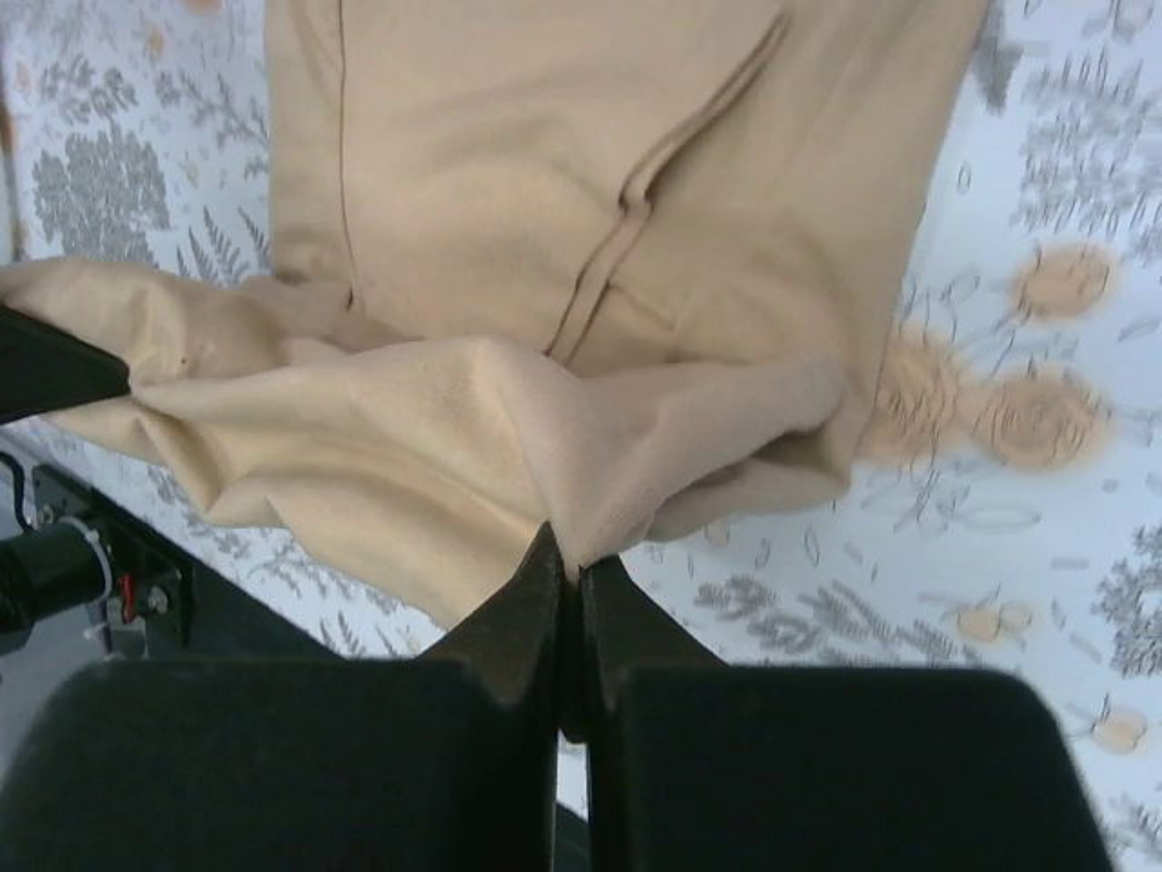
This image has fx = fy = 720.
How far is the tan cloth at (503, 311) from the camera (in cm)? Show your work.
Real size: about 27.7 cm
Endpoints: (26, 311), (890, 311)
Size in the image = 890 - 26 = 864 px
Distance from the camera = focal length * real size / size in the image = 720 * 27.7 / 864 = 23.1 cm
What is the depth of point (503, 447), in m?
0.165
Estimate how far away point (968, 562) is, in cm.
22.2
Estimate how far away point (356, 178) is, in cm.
30.2
